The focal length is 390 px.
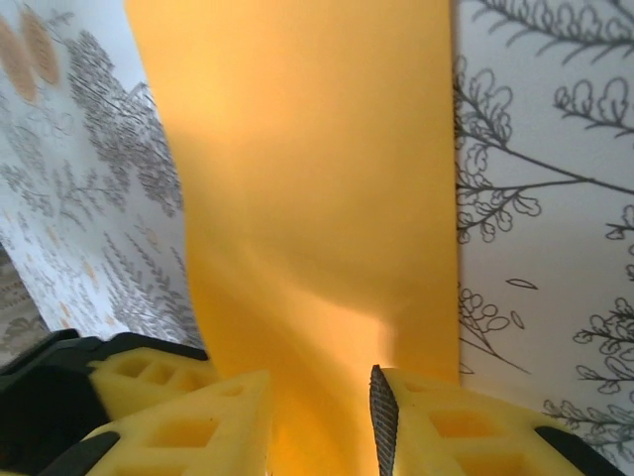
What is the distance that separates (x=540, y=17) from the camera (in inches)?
2.02

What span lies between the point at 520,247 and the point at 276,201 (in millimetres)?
58

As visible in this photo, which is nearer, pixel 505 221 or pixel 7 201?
pixel 505 221

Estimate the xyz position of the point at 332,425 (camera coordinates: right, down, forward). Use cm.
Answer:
(0.4, 6.2, 12.7)

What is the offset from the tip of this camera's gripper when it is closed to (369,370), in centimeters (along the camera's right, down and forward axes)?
(1.2, 0.1, 1.2)

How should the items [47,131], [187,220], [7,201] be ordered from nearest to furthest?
[187,220], [47,131], [7,201]

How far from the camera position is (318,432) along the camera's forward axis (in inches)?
5.26

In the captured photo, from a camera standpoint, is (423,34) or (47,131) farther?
(47,131)

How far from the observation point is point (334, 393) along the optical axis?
120mm

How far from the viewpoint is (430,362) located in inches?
3.56

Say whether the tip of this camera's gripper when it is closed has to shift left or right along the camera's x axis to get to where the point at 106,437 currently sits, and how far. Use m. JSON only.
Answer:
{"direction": "left", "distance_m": 0.035}

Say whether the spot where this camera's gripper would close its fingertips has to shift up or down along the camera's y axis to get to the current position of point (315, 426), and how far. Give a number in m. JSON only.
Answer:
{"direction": "down", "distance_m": 0.030}

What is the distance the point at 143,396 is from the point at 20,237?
1.150 ft

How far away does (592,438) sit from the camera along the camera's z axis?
0.237 ft

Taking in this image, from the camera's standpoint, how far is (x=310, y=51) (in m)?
0.076

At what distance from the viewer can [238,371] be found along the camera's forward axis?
14.1 cm

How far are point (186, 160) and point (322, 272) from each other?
0.058 m

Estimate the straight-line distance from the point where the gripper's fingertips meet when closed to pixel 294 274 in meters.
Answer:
0.030

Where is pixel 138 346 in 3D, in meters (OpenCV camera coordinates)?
(-0.069, 0.041, 0.146)

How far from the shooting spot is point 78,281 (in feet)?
0.954

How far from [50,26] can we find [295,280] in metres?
0.138

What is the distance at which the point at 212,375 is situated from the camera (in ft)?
0.454

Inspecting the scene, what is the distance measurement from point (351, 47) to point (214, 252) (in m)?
0.081

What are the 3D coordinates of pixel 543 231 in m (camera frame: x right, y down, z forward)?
(0.036, -0.001, 0.063)

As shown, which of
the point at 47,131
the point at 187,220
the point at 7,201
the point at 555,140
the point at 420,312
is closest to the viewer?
the point at 555,140

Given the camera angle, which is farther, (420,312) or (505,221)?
(420,312)

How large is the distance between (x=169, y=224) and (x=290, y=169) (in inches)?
3.04
